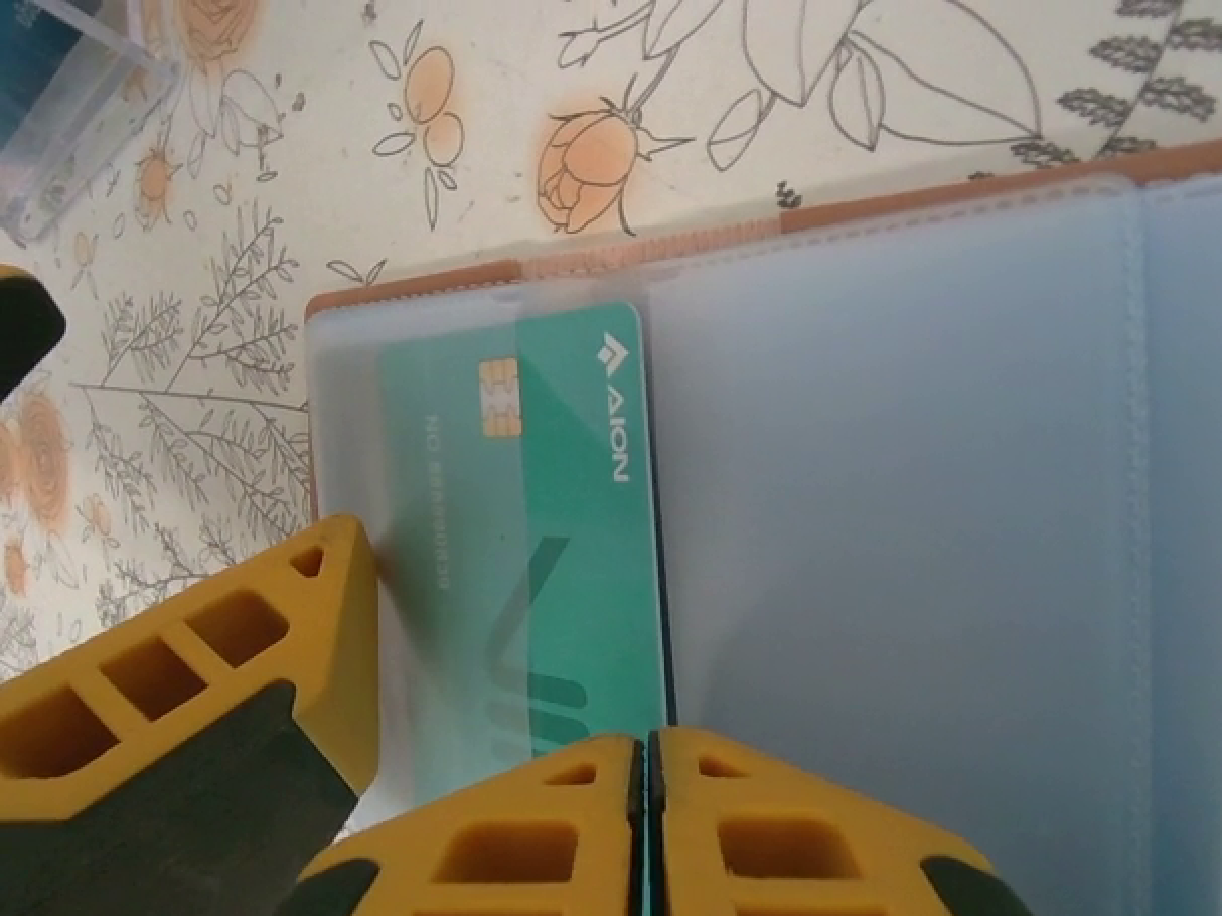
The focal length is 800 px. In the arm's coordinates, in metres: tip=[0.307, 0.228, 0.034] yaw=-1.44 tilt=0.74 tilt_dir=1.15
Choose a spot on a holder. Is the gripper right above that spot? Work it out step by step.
Holder: pixel (902, 504)
Where the gripper would land: (711, 732)
Gap right in the picture ~ 0.024 m
Gap up in the picture ~ 0.032 m
Picture right, in the arm's axes = (cos(yaw), sin(yaw)) = (cos(-1.44), sin(-1.44)) = (0.130, -0.991)
Picture up, in the arm's axes = (-sin(yaw), cos(yaw)) = (0.991, 0.130)
Move = gap right * picture right + gap up * picture up = 0.024 * (0.130, -0.991) + 0.032 * (0.991, 0.130) = (0.035, -0.020) m
New position = tip + move = (0.307, 0.228) + (0.035, -0.020) = (0.342, 0.208) m
Length of the move = sqrt(0.035**2 + (-0.020)**2) = 0.040 m
Lined up (within 0.02 m)? 0.040 >= 0.02, so no
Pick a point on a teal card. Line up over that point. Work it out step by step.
Teal card: pixel (580, 544)
Where the gripper would land: (711, 732)
Gap right in the picture ~ -0.017 m
Gap up in the picture ~ 0.024 m
Picture right, in the arm's axes = (cos(yaw), sin(yaw)) = (cos(-1.44), sin(-1.44)) = (0.130, -0.991)
Picture up, in the arm's axes = (-sin(yaw), cos(yaw)) = (0.991, 0.130)
Move = gap right * picture right + gap up * picture up = -0.017 * (0.130, -0.991) + 0.024 * (0.991, 0.130) = (0.022, 0.020) m
New position = tip + move = (0.307, 0.228) + (0.022, 0.020) = (0.329, 0.248) m
Length of the move = sqrt(0.022**2 + 0.020**2) = 0.030 m
Lined up already (within 0.02 m)? 0.030 >= 0.02, so no
